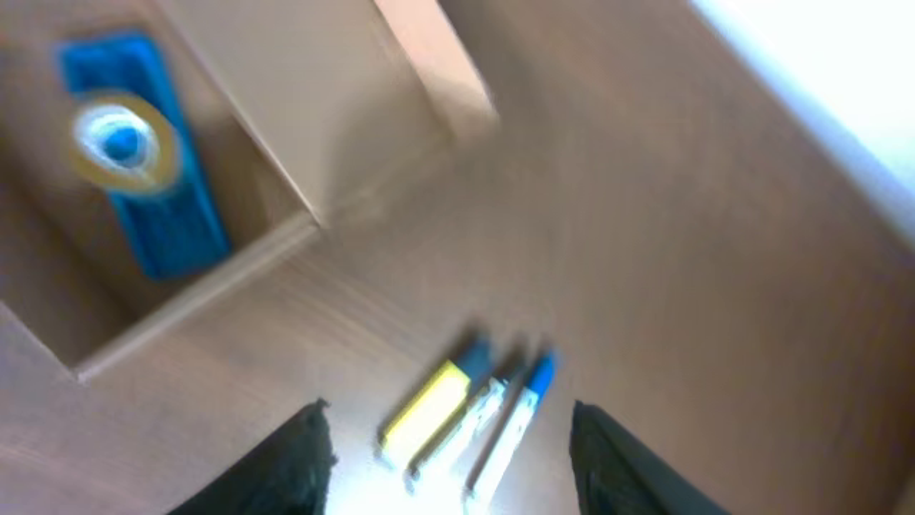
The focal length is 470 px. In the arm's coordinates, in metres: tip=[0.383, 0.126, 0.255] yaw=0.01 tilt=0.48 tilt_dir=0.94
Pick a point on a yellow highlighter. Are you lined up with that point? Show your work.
Yellow highlighter: at (411, 428)
Where the gripper would land: (348, 286)
Offset right in the picture: about 0.045 m
Offset up in the picture: about -0.106 m
Picture right, in the arm's axes = (cos(yaw), sin(yaw)) = (cos(0.01), sin(0.01)) = (1.000, 0.010)
Picture up, in the arm's axes = (-sin(yaw), cos(yaw)) = (-0.010, 1.000)
Move = offset right * picture right + offset up * picture up = 0.045 * (1.000, 0.010) + (-0.106) * (-0.010, 1.000) = (0.046, -0.106) m
Goal = tip + move = (0.383, 0.126) + (0.046, -0.106) = (0.429, 0.020) m
Length of the move = sqrt(0.046^2 + (-0.106)^2) = 0.116 m
Lined up (within 0.02 m)? 0.116 >= 0.02, so no
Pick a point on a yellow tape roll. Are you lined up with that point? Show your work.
Yellow tape roll: at (125, 150)
Where the gripper would land: (348, 286)
Offset right in the picture: about -0.131 m
Offset up in the picture: about 0.087 m
Picture right, in the arm's axes = (cos(yaw), sin(yaw)) = (cos(0.01), sin(0.01)) = (1.000, 0.010)
Picture up, in the arm's axes = (-sin(yaw), cos(yaw)) = (-0.010, 1.000)
Move = offset right * picture right + offset up * picture up = -0.131 * (1.000, 0.010) + 0.087 * (-0.010, 1.000) = (-0.132, 0.086) m
Goal = tip + move = (0.383, 0.126) + (-0.132, 0.086) = (0.251, 0.212) m
Length of the move = sqrt((-0.132)^2 + 0.086^2) = 0.158 m
Lined up (within 0.02 m)? 0.158 >= 0.02, so no
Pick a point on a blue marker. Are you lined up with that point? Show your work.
Blue marker: at (481, 488)
Where the gripper would land: (348, 286)
Offset right in the picture: about 0.105 m
Offset up in the picture: about -0.167 m
Picture right, in the arm's axes = (cos(yaw), sin(yaw)) = (cos(0.01), sin(0.01)) = (1.000, 0.010)
Picture up, in the arm's axes = (-sin(yaw), cos(yaw)) = (-0.010, 1.000)
Move = offset right * picture right + offset up * picture up = 0.105 * (1.000, 0.010) + (-0.167) * (-0.010, 1.000) = (0.107, -0.166) m
Goal = tip + move = (0.383, 0.126) + (0.107, -0.166) = (0.490, -0.040) m
Length of the move = sqrt(0.107^2 + (-0.166)^2) = 0.197 m
Lined up (within 0.02 m)? 0.197 >= 0.02, so no
